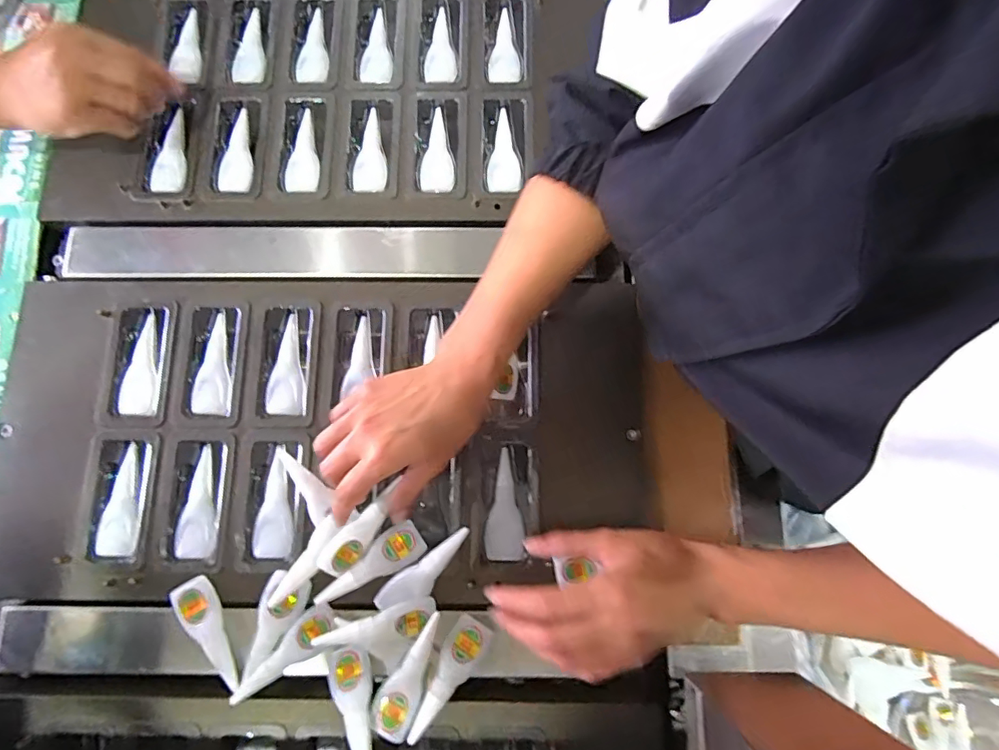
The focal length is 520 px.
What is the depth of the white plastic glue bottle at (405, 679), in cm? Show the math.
Endpoints: (435, 612), (389, 742)
Real size ≈ 9.9 cm
Size in the image = √((435 − 389)² + (742 − 612)²) = 138 px
Distance from the camera = focal length × real size / size in the image = 520 × 9.9 / 138 = 37.3 cm
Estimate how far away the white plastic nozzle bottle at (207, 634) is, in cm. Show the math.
Endpoints: (184, 583), (237, 689)
Real size ≈ 8.9 cm
Size in the image = √((237 − 184)² + (689 − 583)²) = 119 px
Distance from the camera = focal length × real size / size in the image = 520 × 8.9 / 119 = 38.9 cm
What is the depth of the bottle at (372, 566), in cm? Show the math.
Endpoints: (313, 599), (420, 534)
Real size ≈ 9.5 cm
Size in the image = √((420 − 313)² + (599 − 534)²) = 125 px
Distance from the camera = focal length × real size / size in the image = 520 × 9.5 / 125 = 39.5 cm
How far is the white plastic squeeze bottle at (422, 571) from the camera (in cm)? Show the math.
Endpoints: (373, 600), (469, 531)
Real size ≈ 9.0 cm
Size in the image = √((469 − 373)² + (600 − 531)²) = 118 px
Distance from the camera = focal length × real size / size in the image = 520 × 9.0 / 118 = 39.7 cm
